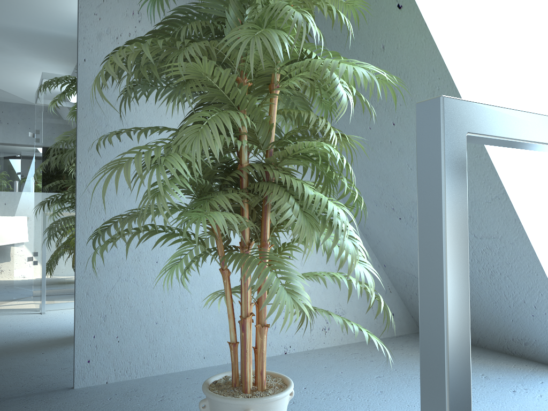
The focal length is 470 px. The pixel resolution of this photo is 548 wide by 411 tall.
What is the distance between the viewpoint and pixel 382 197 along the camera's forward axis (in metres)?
2.68

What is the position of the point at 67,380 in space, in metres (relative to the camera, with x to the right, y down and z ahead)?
(-0.95, 0.81, 2.19)

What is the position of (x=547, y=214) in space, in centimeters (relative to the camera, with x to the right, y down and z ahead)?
(126, 4, 218)

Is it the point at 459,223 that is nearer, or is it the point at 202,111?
the point at 459,223

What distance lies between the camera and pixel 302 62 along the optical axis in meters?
1.23

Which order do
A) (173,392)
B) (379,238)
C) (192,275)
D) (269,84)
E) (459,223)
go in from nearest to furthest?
(459,223) → (269,84) → (173,392) → (192,275) → (379,238)

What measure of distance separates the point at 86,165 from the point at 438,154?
83.9 inches

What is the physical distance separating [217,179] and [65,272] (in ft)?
3.66

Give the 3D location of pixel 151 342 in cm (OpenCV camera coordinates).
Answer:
(-61, 69, 237)

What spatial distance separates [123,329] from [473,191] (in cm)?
178

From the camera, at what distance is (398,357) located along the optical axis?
8.77 ft

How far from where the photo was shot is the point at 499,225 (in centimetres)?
218

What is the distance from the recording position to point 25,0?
2.16 metres

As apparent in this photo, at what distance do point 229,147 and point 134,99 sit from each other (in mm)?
1141

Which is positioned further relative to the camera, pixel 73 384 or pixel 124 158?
pixel 73 384

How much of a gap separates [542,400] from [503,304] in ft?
1.88

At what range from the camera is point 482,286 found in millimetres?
2529

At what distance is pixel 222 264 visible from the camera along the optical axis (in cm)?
148

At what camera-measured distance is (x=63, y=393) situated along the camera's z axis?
2.13 metres

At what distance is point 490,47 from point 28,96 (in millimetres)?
2046

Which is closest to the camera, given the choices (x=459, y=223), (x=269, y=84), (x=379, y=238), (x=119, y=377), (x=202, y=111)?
(x=459, y=223)

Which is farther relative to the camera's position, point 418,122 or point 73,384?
point 73,384

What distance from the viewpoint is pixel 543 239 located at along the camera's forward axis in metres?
2.16
